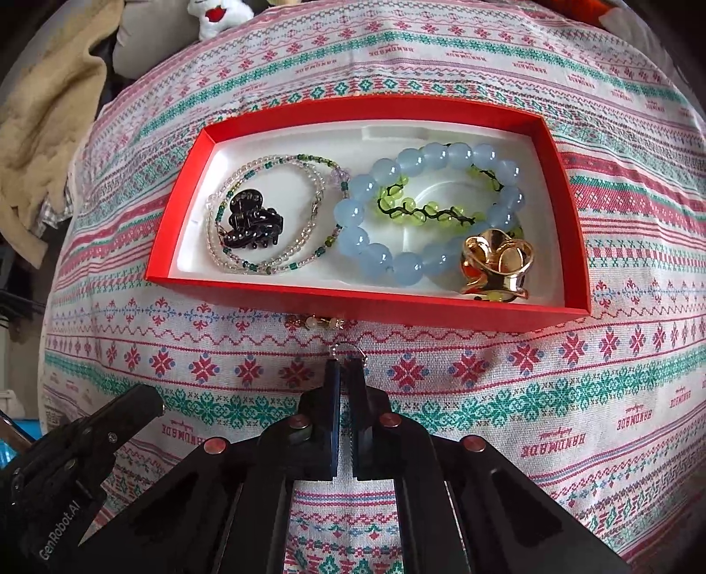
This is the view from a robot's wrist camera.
Q1. The gold clip at (493, 264) — depth?
(A) 0.04 m (B) 0.02 m (C) 0.08 m
A1. (C)

Q2. Check: the point at (383, 76) nearer than 0.4 m to camera?
(A) No (B) Yes
A2. (B)

Q3. Can you tell me which is farther away, the point at (420, 322) or the point at (298, 82)?
(A) the point at (298, 82) (B) the point at (420, 322)
A3. (A)

Q4. Would the point at (262, 441) be more than 0.04 m from the camera in this shot?
(A) No (B) Yes
A4. (B)

Q5. How far away does the point at (418, 457) sit from the point where this was shot?
(A) 0.01 m (B) 0.06 m (C) 0.03 m (D) 0.02 m
A5. (B)

